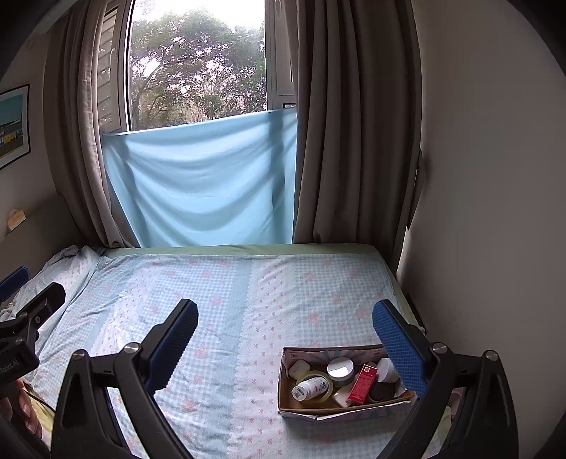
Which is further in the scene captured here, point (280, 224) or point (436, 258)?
point (280, 224)

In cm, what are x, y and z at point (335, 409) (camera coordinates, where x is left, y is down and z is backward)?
(-10.7, 35.0, -34.0)

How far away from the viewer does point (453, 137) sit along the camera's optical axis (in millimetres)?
498

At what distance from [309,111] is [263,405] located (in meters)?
0.97

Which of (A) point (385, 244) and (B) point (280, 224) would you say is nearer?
(A) point (385, 244)

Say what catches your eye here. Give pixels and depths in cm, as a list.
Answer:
- red carton (361, 383): 42.7 cm
- low cardboard box (285, 384): 45.5 cm
- white jar (386, 369): 43.3 cm
- blue cloth (201, 183): 108.4 cm
- bed (230, 282): 82.7 cm
- round tin (340, 369): 46.8 cm

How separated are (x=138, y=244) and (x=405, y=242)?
1.66 metres

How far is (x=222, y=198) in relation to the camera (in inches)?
44.84

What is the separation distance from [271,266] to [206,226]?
548 millimetres

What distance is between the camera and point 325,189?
0.90 meters

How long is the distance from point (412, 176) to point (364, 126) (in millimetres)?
279

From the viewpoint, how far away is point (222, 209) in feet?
3.86

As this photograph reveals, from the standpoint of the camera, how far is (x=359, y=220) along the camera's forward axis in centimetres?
101.7

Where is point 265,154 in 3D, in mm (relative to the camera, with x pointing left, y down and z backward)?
(90, -436, -1024)

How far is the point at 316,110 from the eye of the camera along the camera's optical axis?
69.0 centimetres

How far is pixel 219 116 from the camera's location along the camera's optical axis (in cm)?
95.2

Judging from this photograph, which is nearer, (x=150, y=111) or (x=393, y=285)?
(x=393, y=285)

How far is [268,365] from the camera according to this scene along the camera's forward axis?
21.70 inches
